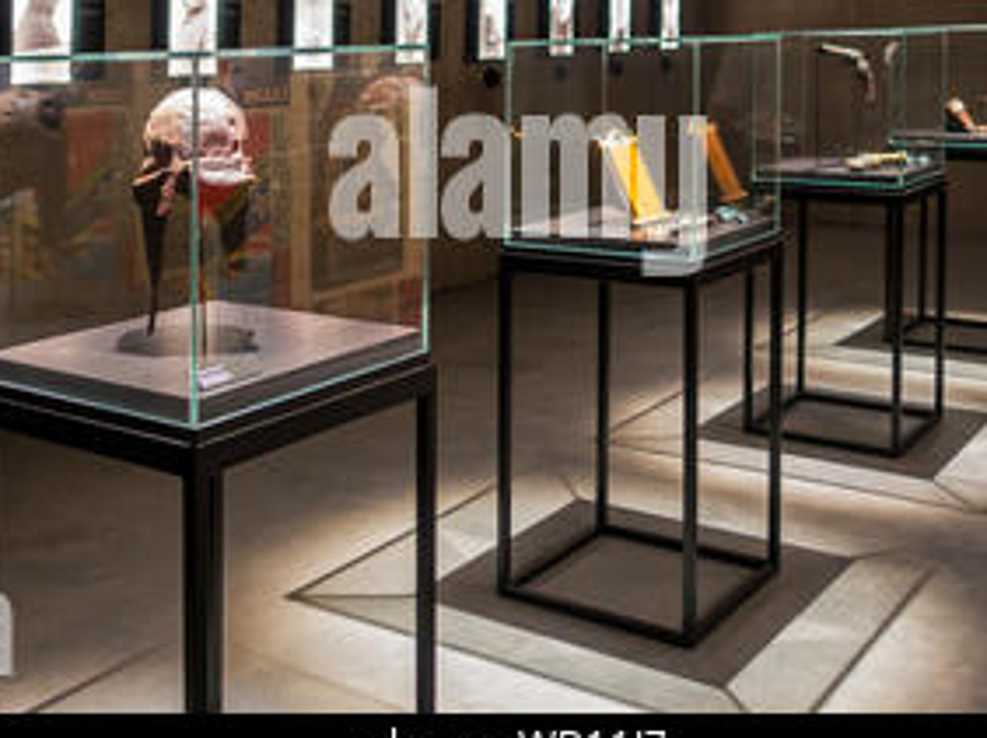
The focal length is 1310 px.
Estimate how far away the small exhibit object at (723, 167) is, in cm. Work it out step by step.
Opposite edges: (706, 121), (742, 202)
True size ≈ 24.6 cm
Size in the image = √((742 - 706)² + (202 - 121)²) = 89 px
Distance = focal length × true size / size in the image = 1310 × 24.6 / 89 = 362.1 cm
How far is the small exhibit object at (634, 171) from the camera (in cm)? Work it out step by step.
Opposite edges: (612, 128), (653, 225)
True size ≈ 28.2 cm
Size in the image = √((653 - 612)² + (225 - 128)²) = 105 px
Distance = focal length × true size / size in the image = 1310 × 28.2 / 105 = 351.8 cm
